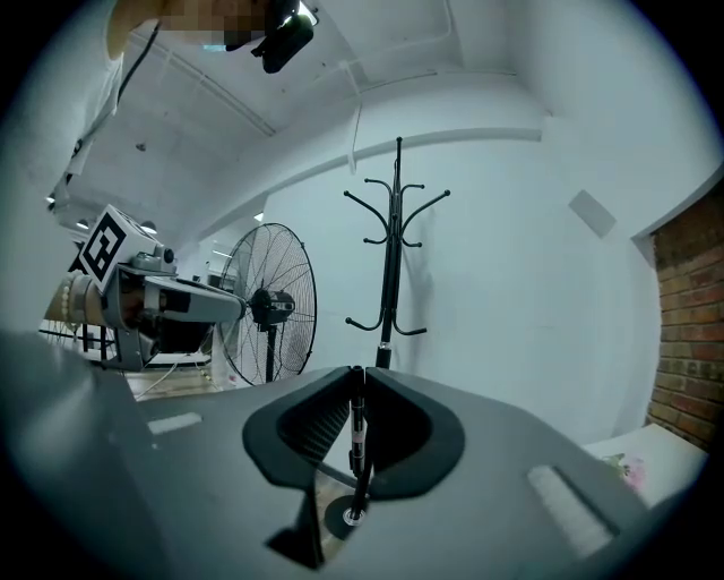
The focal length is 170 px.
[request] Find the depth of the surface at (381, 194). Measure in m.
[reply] About 0.918 m.
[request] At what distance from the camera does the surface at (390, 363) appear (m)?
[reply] About 0.724 m.
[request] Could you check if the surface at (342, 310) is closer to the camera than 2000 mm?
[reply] Yes.
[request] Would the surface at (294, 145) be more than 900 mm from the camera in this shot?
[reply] Yes.
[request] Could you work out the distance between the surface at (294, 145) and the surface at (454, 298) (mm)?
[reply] About 2075 mm.
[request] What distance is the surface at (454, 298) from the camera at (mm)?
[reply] About 663 mm.
